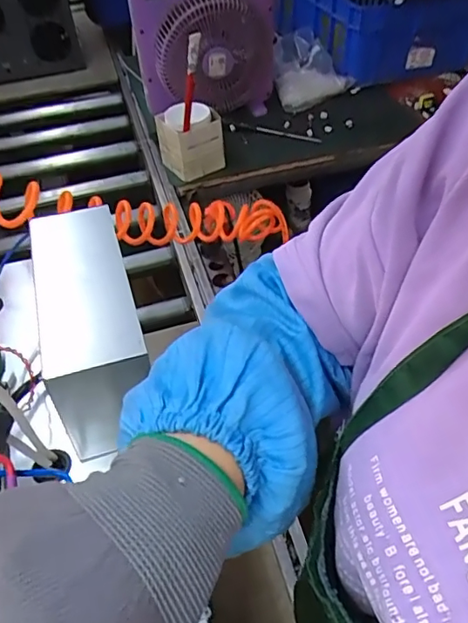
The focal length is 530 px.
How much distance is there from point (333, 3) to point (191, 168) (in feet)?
2.32

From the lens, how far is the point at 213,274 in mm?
1008

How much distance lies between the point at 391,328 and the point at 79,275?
0.814 ft

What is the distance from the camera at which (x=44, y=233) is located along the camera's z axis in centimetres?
44.5

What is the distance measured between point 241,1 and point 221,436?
1186 mm

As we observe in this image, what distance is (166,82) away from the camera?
116.5cm

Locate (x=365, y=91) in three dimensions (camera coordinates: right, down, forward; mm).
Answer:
(330, -552, 1323)

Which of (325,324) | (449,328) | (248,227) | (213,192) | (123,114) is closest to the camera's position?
(449,328)

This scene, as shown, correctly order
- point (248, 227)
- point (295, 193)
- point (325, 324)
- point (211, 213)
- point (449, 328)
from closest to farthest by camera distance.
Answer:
point (449, 328), point (325, 324), point (248, 227), point (211, 213), point (295, 193)

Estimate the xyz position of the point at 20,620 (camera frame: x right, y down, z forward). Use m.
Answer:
(-0.061, 0.089, 0.153)

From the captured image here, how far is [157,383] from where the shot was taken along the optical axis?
270 mm

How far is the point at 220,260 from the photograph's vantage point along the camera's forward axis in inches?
40.06

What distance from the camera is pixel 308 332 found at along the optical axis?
300 millimetres

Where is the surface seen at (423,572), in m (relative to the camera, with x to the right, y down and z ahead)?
(0.077, 0.106, 0.217)

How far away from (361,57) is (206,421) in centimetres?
132.7

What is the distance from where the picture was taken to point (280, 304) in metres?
0.31

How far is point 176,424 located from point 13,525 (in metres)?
0.08

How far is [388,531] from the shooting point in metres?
0.23

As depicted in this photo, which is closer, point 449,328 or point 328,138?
point 449,328

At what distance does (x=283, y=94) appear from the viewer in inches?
49.55

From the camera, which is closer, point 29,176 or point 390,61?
point 29,176
